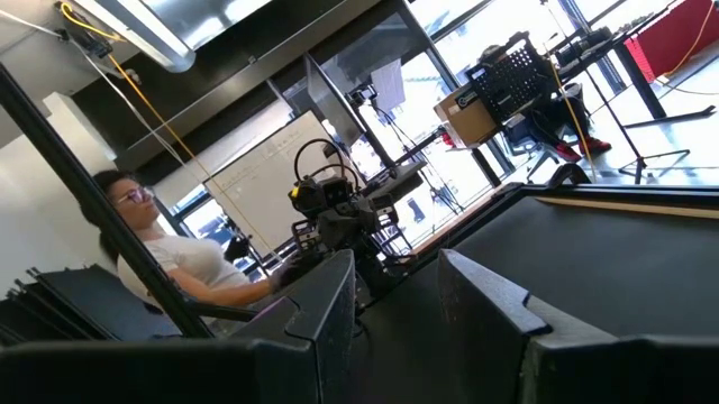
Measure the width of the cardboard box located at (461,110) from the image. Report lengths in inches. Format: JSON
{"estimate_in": 10.8}
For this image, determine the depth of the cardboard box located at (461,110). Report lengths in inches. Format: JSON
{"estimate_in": 93.8}
